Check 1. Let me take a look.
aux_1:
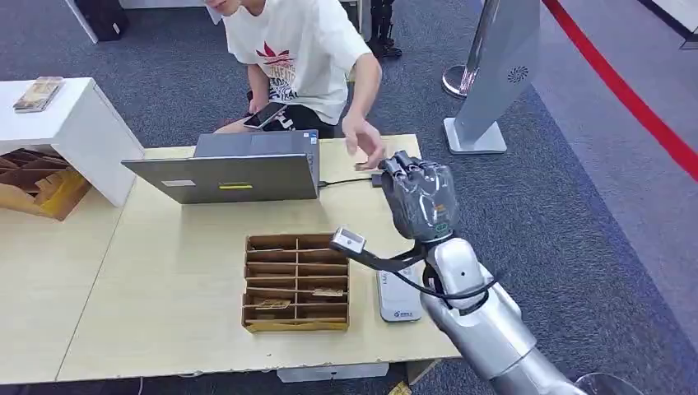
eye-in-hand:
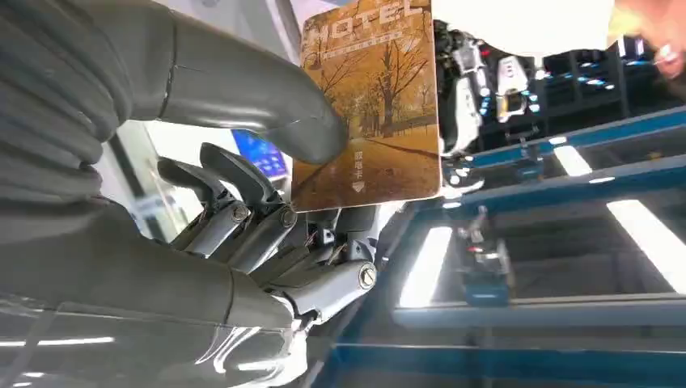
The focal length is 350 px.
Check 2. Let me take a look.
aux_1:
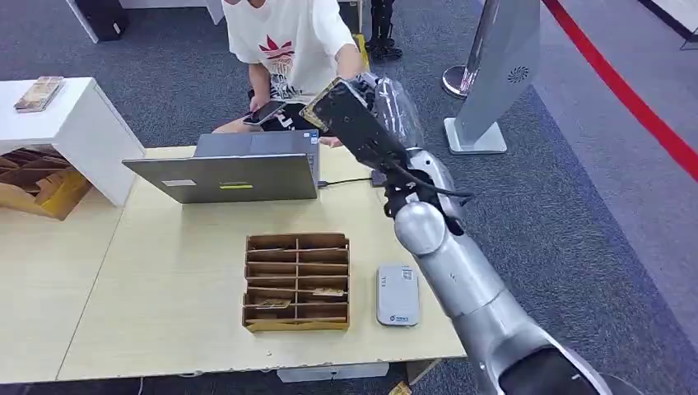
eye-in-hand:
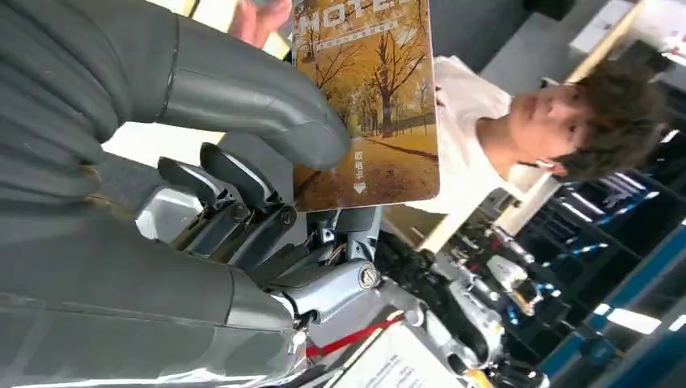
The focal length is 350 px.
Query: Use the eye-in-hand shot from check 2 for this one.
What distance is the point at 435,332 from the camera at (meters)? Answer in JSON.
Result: {"value_m": 1.6}
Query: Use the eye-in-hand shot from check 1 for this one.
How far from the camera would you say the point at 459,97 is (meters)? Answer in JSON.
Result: {"value_m": 1.8}
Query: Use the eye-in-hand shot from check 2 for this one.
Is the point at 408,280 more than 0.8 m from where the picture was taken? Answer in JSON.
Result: {"value": true}
